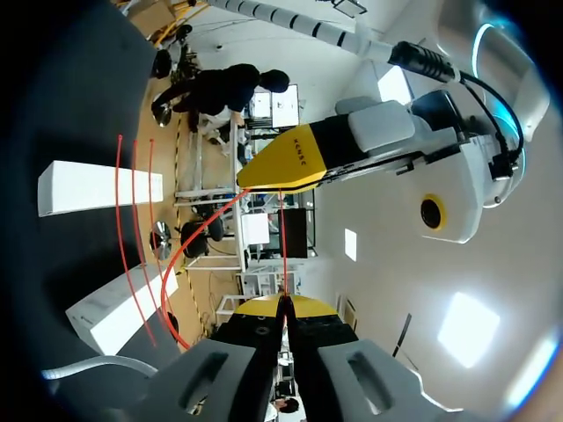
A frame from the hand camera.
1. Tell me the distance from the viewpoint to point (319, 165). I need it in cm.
8.5 cm.
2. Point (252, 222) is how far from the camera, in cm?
210.1 cm.
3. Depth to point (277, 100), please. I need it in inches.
81.4 in.
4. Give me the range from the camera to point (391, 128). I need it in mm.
71 mm.
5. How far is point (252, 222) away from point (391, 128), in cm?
208.1 cm.
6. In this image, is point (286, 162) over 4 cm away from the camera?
Yes.
